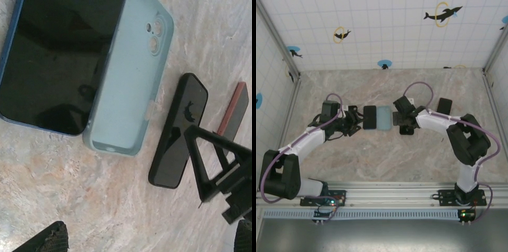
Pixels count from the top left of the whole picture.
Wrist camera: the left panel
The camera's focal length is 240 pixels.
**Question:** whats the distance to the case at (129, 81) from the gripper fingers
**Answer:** 0.172 m

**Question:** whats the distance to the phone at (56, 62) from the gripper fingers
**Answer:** 0.129 m

